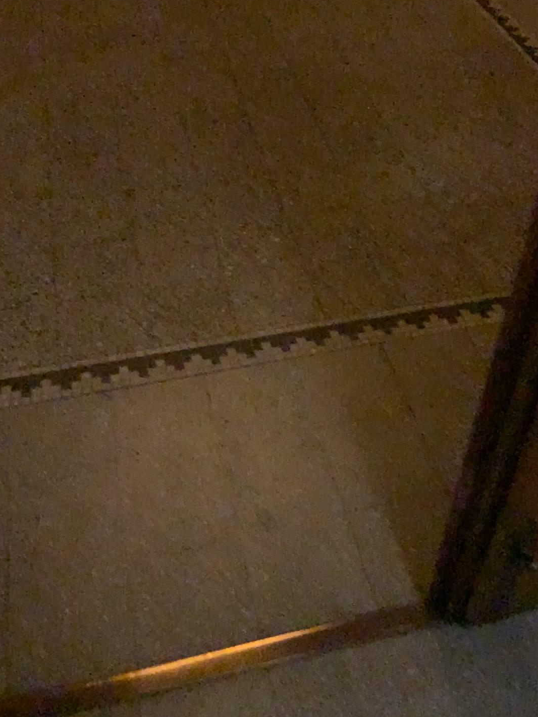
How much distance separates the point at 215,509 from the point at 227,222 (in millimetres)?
871

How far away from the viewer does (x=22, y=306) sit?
6.18 ft

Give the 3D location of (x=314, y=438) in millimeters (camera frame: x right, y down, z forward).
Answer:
(91, 158, 1611)

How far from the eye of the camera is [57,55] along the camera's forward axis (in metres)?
2.75

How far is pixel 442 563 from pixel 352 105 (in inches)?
65.8

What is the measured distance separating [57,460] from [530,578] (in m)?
0.89

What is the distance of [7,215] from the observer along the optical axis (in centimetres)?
212

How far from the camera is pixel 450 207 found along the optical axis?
213cm

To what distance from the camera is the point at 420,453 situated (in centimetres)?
158

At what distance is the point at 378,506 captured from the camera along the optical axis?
1.50 meters

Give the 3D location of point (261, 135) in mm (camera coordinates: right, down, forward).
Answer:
(-23, -669, 2390)

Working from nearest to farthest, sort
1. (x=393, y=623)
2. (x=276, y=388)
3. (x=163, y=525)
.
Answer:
1. (x=393, y=623)
2. (x=163, y=525)
3. (x=276, y=388)

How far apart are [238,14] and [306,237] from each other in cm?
136

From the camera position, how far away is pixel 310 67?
106 inches

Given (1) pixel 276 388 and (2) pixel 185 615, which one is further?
(1) pixel 276 388

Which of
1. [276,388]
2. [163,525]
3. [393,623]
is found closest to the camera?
[393,623]

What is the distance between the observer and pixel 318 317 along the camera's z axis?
1841 millimetres

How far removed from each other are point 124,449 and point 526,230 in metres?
1.01

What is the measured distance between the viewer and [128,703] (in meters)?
1.27

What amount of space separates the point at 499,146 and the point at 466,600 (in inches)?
58.1

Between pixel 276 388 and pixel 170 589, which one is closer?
pixel 170 589

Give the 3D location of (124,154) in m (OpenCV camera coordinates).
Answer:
(-0.42, -0.59, 2.32)
